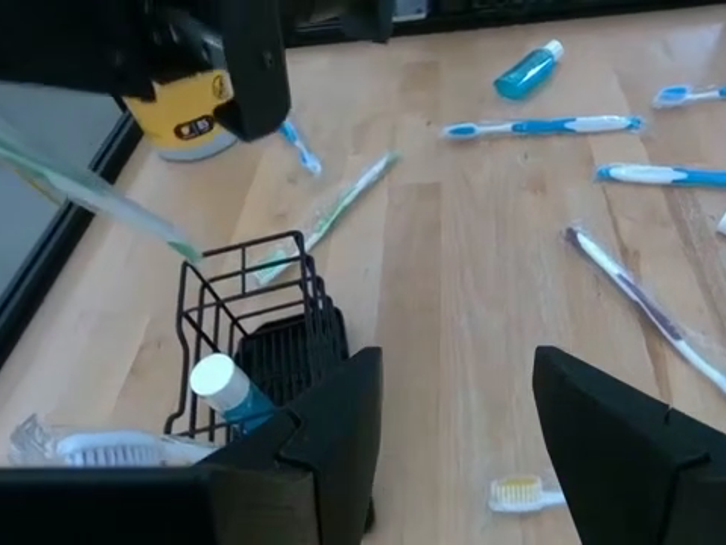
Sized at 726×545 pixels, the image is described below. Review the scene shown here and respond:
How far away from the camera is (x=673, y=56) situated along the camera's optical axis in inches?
19.65

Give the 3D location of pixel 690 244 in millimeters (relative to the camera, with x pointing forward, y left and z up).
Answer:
(350, -251, 22)

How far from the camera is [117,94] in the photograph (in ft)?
0.663

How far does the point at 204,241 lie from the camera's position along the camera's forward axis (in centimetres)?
45.9

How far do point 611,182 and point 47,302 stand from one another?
0.500m

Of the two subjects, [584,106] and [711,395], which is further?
[584,106]

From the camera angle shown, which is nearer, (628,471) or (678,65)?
(628,471)

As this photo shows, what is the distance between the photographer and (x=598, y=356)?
312 millimetres

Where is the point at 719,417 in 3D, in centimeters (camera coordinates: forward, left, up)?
(27.2, -21.4, -8.7)

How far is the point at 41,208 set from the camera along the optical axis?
2049 mm

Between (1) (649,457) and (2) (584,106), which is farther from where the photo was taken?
(2) (584,106)

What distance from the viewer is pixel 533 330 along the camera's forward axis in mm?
335

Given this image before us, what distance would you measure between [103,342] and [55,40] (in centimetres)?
28.0

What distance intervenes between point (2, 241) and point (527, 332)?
2191mm

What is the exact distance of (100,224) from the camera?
1.650ft

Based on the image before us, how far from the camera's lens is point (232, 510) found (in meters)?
0.040

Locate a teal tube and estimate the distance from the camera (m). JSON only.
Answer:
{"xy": [224, 389], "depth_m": 0.242}
